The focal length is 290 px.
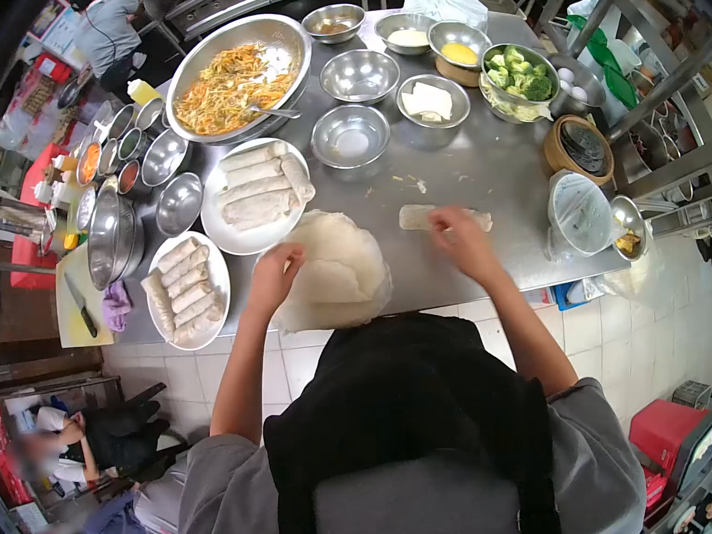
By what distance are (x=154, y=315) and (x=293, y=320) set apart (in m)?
0.35

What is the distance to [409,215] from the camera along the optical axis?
0.51 meters

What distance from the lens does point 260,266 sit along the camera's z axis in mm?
426

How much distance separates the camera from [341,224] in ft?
1.79

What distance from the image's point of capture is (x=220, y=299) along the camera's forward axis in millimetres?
555

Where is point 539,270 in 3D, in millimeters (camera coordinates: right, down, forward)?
(370, 2, 497)

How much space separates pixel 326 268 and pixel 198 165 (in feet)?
1.50

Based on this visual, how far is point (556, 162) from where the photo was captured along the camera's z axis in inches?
19.14

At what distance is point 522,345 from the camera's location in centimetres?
33.5

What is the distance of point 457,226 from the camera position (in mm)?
393

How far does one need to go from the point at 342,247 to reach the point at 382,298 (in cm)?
12.2

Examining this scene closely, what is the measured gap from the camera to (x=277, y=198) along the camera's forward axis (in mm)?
512

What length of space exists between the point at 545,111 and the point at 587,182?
179 millimetres

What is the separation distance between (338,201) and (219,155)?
33.6cm

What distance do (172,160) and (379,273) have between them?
0.63m

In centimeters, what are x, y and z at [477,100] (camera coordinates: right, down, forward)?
(30.6, -43.3, 60.3)

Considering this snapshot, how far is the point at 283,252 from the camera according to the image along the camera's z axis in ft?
1.47

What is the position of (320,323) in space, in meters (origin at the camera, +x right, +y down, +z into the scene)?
(-0.068, 0.108, 0.544)
